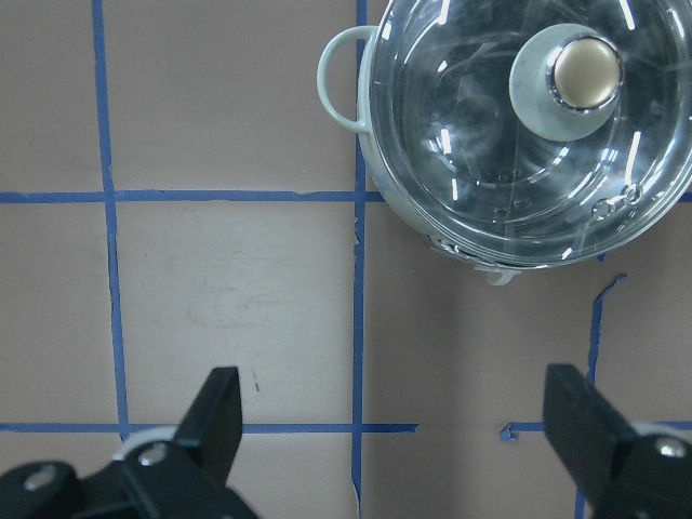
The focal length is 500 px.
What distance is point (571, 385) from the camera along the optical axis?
129 mm

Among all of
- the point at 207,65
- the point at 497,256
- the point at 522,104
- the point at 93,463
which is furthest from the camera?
the point at 93,463

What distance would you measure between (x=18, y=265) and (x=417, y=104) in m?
0.412

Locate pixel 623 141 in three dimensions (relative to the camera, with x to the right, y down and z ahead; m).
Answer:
(0.189, -0.082, 0.346)

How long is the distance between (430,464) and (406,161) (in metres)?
0.325

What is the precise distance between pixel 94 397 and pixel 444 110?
1.407 feet

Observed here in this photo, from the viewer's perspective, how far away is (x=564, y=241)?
1.143ft

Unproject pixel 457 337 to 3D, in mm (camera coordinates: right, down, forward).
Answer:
(107, 79, 499)

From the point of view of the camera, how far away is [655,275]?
1.632 feet

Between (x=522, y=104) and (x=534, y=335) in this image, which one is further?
(x=534, y=335)

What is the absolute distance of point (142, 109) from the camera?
0.476m

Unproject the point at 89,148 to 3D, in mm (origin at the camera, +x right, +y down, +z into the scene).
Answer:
(-250, -105, 478)

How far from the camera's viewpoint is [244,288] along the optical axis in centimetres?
49.1

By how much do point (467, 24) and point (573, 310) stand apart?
301 millimetres

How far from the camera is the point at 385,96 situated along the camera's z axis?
13.20 inches

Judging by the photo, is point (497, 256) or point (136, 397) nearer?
point (497, 256)

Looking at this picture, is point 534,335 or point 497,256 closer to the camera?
point 497,256

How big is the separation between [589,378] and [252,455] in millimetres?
349

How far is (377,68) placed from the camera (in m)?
0.331

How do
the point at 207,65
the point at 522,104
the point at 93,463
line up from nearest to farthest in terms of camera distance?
the point at 522,104, the point at 207,65, the point at 93,463

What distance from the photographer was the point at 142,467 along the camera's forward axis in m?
0.096

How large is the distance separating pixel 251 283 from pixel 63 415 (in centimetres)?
23.2

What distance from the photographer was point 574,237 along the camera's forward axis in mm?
348
